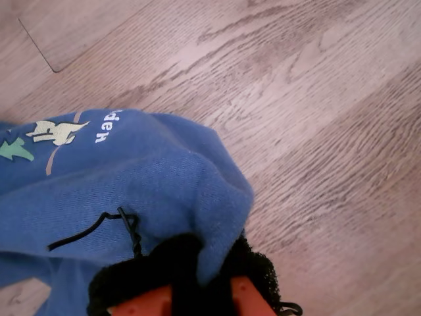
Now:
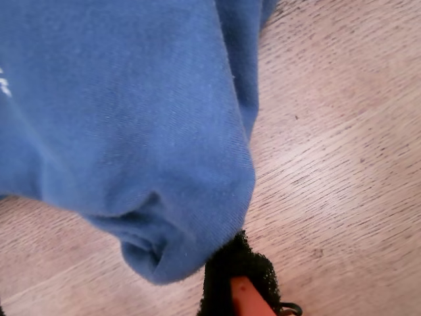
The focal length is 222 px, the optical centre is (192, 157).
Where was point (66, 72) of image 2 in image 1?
out of view
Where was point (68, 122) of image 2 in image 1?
out of view
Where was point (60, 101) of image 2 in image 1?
out of view
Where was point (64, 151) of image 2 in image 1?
out of view
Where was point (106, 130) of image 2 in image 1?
out of view
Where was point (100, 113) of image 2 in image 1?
out of view
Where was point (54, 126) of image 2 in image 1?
out of view
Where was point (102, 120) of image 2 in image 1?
out of view
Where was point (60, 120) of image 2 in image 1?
out of view
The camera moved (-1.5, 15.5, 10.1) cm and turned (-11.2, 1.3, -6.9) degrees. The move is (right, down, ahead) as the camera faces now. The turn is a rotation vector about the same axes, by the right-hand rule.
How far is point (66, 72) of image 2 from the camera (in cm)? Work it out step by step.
Match in image 1: out of view, so can't triangulate
Depth ≈ 9.6 cm
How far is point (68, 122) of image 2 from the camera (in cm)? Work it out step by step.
Match in image 1: out of view, so can't triangulate
Depth ≈ 10.0 cm
